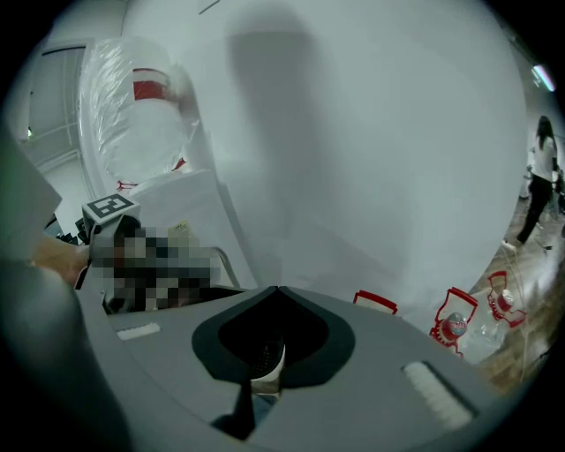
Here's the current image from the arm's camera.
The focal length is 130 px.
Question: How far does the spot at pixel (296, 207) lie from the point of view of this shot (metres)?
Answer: 0.338 metres

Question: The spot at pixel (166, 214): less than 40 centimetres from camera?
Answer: yes

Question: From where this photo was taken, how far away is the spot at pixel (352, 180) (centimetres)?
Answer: 25.7 centimetres

